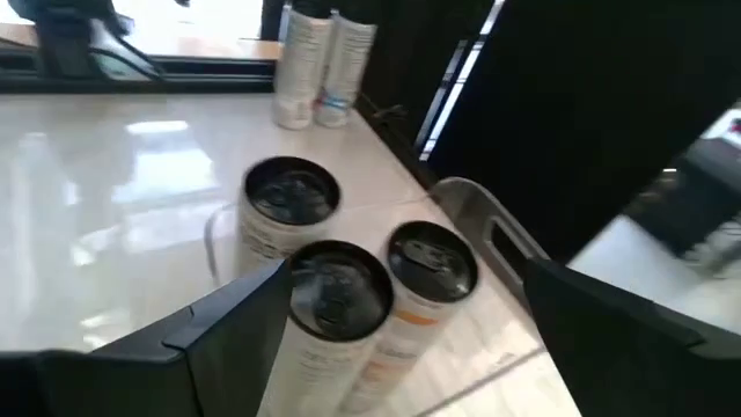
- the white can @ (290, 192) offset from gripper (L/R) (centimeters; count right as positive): -6
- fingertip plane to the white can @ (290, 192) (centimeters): 10
